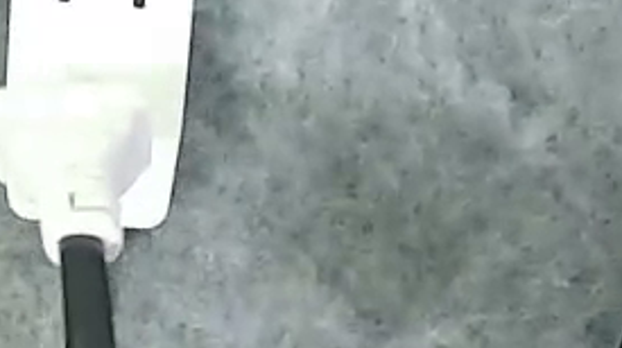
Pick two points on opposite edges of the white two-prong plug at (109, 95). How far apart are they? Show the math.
Physical span: about 3.0 cm
Edges: (5, 84), (183, 104)
Apparent span = sqrt((183 - 5)^2 + (104 - 84)^2) = 179 px
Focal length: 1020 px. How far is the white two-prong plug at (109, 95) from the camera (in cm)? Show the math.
Depth = focal length * physical span / apparent span = 1020 * 3.0 / 179 = 17.1 cm
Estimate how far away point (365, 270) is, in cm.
19.5
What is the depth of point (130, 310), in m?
0.19
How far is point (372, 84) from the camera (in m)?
0.19
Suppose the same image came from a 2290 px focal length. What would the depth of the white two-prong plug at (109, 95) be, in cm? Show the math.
Depth = focal length * physical span / apparent span = 2290 * 3.0 / 179 = 38.4 cm
